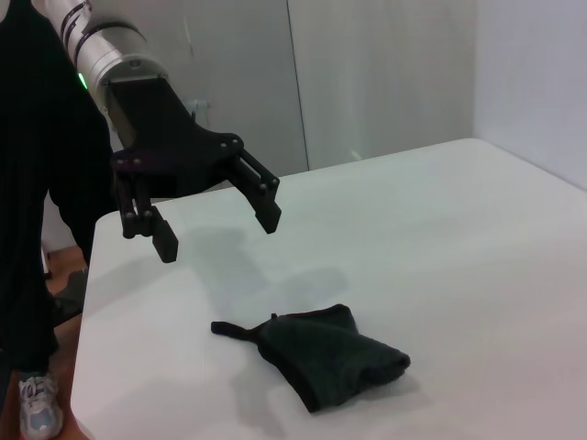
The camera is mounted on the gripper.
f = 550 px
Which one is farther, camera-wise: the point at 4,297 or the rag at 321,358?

The point at 4,297

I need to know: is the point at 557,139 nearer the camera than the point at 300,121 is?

Yes

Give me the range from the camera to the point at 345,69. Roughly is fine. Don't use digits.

One hundred sixty-seven centimetres

